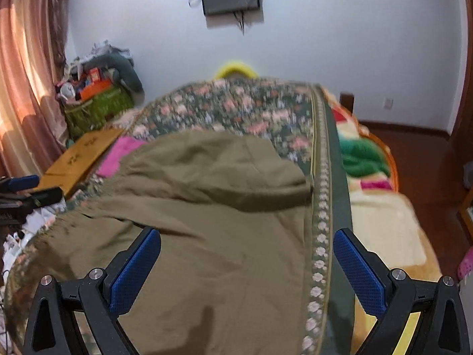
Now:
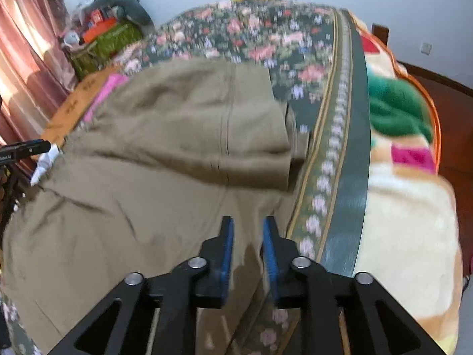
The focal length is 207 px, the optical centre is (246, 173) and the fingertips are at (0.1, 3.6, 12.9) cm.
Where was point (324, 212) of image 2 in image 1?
[327, 218]
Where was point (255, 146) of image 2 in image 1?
[285, 182]
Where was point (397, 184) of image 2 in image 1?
[366, 198]
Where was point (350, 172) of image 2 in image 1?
[337, 197]
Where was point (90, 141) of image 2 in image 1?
[136, 183]
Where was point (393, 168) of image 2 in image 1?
[363, 191]
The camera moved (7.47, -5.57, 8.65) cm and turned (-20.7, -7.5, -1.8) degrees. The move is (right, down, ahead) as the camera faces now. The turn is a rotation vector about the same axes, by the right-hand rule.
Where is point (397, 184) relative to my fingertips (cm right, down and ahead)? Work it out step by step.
Match in image 1: (366, 198)
Lens distortion: noticeable, but triangulation still works here
Corrected for the turn = (366, 198) rotated by (20.7, 7.5, 1.8) degrees = (409, 126)
Disparity in y = 126 - 184 = -58 px
Pixels from centre = 126 - 173 = -47 px
Depth = (focal length * move down - pixels from centre * move ahead) / disparity = (207 * (-5.57) - (-47) * 8.65) / (-58) = (-1152.99 - (-406.55)) / (-58) = -746.44 / (-58) = 12.9 cm
Right of the camera ~ 11.7 cm
Down from the camera ~ 0.8 cm
From the fingertips = (right, down, depth) - fingertips = (11.7, 0.8, 12.9) - (0.1, 3.6, 12.9) = (11.6, -2.8, 0.0) cm
Between the fingers? no
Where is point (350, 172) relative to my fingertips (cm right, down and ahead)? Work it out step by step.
Match in image 1: (337, 197)
Lens distortion: too large to triangulate
Estimated depth ~ 16.4 cm
Right of the camera ~ 9.0 cm
Down from the camera ~ -0.1 cm
From the fingertips = (right, down, depth) - fingertips = (9.0, -0.1, 16.4) - (0.1, 3.6, 12.9) = (8.9, -3.7, 3.5) cm
Between the fingers? no
